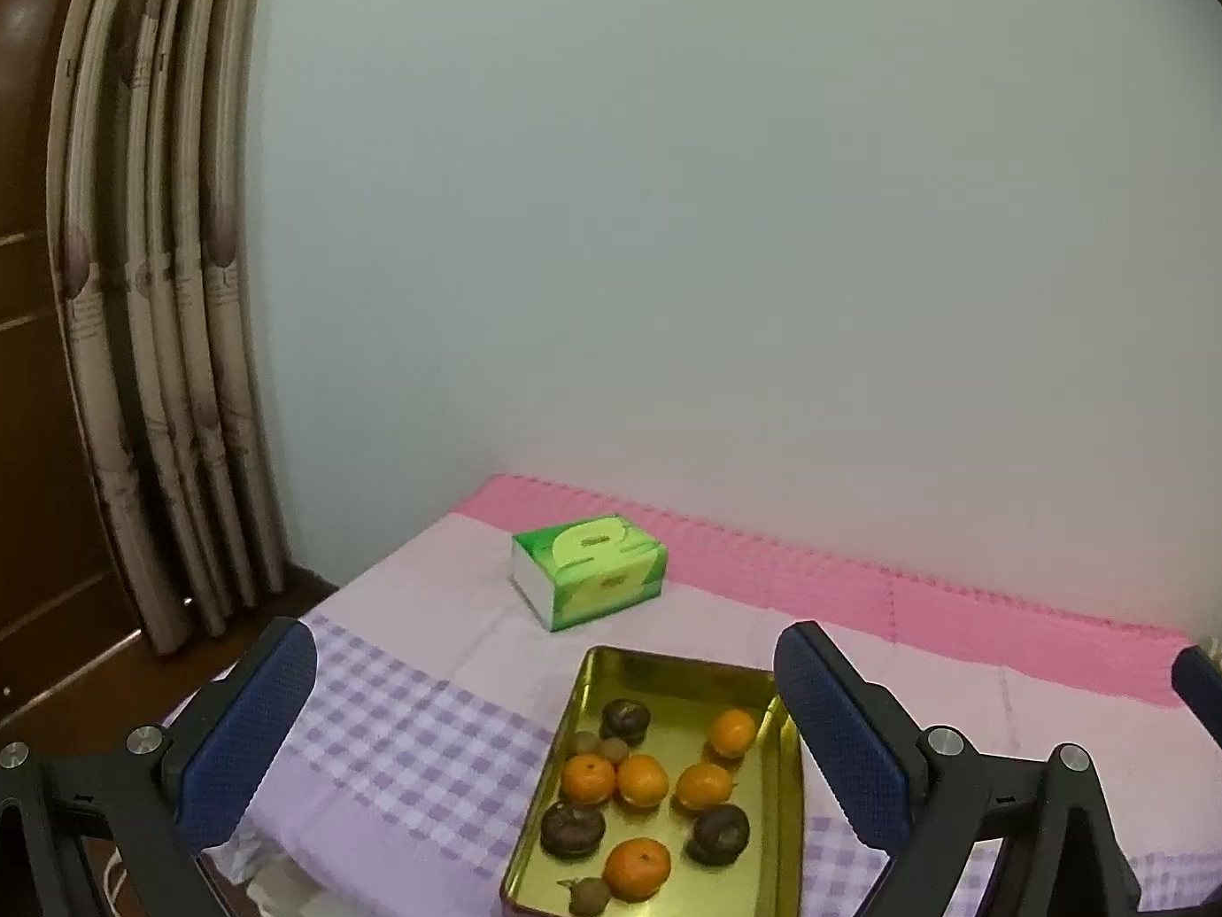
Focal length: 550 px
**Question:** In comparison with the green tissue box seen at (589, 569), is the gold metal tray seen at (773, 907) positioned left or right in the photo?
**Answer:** right

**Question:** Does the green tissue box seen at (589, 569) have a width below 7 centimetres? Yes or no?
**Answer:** no

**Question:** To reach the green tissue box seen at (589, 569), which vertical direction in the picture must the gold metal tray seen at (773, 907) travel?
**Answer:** up

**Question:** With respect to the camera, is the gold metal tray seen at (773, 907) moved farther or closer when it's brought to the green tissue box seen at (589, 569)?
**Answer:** farther

